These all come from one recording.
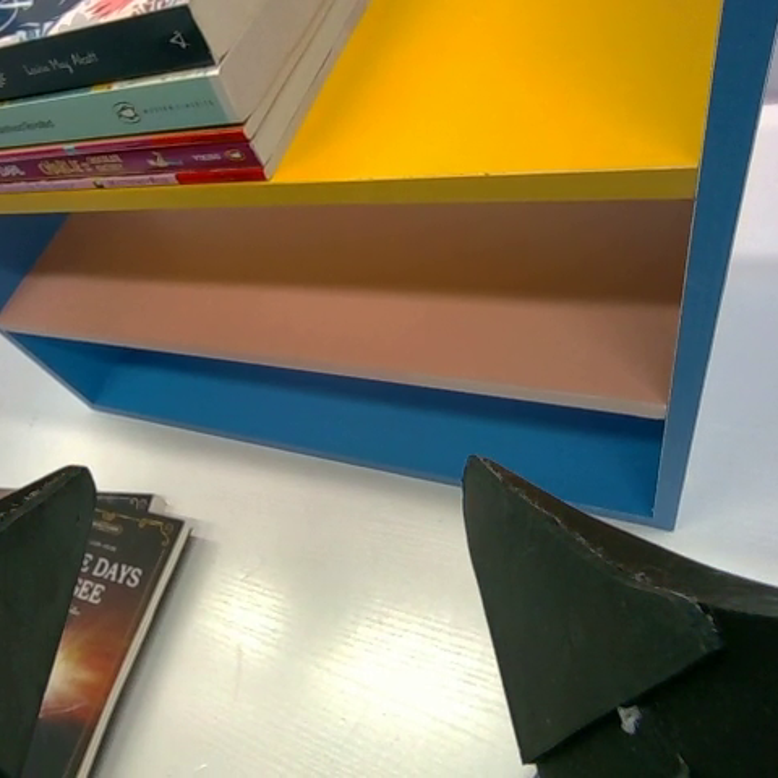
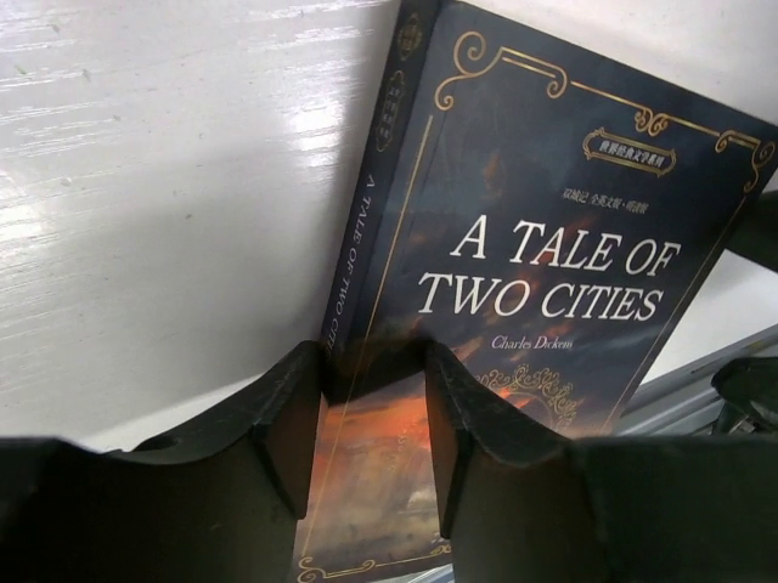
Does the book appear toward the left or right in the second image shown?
right
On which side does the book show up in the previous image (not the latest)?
left
